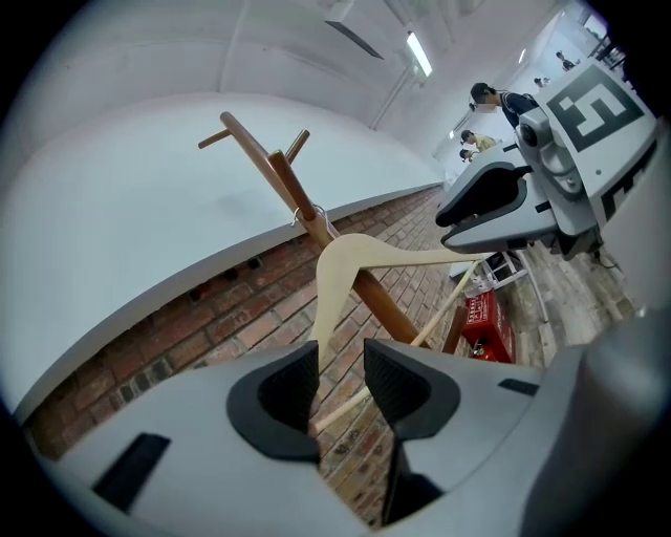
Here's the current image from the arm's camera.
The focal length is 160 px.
which of pixel <319, 169> and pixel <433, 233> does the camera see from farther away Pixel <433, 233>
If I'm looking through this camera, how far away is pixel <440, 348>? About 24.7 inches
Could you estimate how far pixel <387, 202> is from the camera? About 42.9 inches
